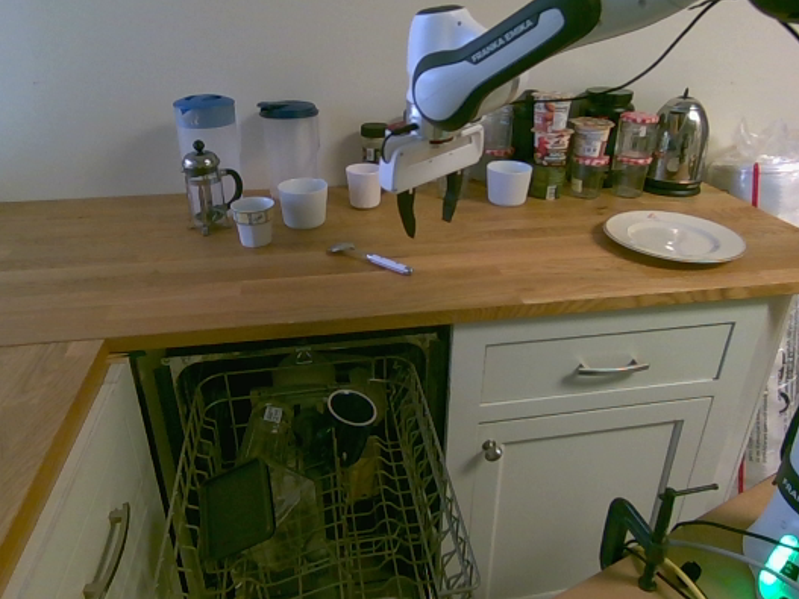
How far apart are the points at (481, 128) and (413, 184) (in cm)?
14.9
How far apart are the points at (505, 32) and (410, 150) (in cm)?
26.0
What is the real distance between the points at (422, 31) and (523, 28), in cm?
20.3
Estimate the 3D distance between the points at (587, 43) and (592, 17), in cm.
3.7
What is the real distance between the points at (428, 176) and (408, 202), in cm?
5.0
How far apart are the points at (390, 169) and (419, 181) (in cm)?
6.5
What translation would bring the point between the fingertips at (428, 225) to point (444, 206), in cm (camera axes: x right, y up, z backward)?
3.0, 3.2, -1.3
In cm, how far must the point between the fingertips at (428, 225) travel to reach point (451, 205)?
5.1
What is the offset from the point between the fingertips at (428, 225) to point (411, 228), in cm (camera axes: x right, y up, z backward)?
-3.0, -0.7, 4.3
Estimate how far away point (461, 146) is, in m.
0.971
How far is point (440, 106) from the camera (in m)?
0.748
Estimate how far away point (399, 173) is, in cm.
90.4
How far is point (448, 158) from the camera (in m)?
0.959
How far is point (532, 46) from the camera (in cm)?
66.3
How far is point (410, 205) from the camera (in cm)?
95.9
